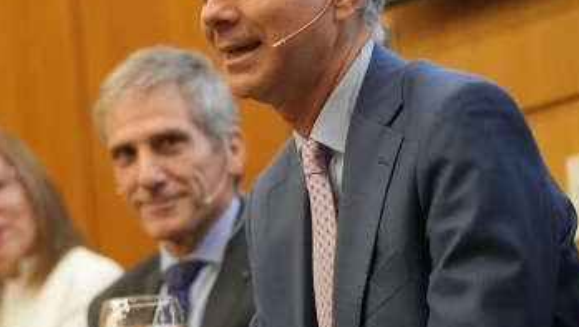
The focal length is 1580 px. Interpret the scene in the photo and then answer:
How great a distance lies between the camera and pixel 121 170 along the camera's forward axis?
2.97 metres

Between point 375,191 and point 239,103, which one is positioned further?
point 239,103

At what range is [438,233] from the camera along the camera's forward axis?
5.71 feet

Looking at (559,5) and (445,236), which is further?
(559,5)

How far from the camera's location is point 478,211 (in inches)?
67.1

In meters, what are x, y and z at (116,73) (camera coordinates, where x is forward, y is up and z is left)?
(3.00, 0.17, 0.33)

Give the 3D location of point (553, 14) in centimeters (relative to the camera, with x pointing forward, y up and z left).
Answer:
(283, 27, -47)

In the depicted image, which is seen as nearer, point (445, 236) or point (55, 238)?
point (445, 236)

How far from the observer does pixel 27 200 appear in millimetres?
3475

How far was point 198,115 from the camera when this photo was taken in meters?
2.95

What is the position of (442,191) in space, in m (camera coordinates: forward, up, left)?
(1.75, -0.03, -0.17)

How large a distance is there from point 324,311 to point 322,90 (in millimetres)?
281

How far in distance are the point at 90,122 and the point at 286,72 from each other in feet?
8.01

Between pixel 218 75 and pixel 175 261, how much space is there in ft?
1.23

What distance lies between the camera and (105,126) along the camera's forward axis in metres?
2.99

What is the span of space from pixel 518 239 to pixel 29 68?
306 cm

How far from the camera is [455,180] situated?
68.7 inches

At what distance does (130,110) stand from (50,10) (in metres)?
1.63

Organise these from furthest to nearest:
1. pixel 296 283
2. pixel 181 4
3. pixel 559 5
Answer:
1. pixel 181 4
2. pixel 559 5
3. pixel 296 283

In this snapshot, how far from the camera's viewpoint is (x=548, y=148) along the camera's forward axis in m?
2.86

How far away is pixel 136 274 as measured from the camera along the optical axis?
302 cm

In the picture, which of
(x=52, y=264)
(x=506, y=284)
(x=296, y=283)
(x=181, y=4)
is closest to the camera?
(x=506, y=284)

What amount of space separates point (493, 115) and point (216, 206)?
1.23 meters
